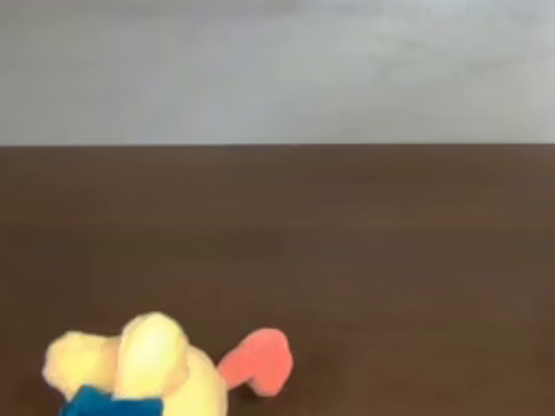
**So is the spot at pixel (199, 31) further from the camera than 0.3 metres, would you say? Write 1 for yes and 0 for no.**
1

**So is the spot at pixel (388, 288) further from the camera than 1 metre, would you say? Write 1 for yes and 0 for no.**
0

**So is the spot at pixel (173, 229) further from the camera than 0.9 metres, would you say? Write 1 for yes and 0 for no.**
0

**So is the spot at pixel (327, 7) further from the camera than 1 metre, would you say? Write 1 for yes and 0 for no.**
0

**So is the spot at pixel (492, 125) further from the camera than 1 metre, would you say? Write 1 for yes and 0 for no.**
0

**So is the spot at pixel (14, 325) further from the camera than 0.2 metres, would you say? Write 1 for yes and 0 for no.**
1

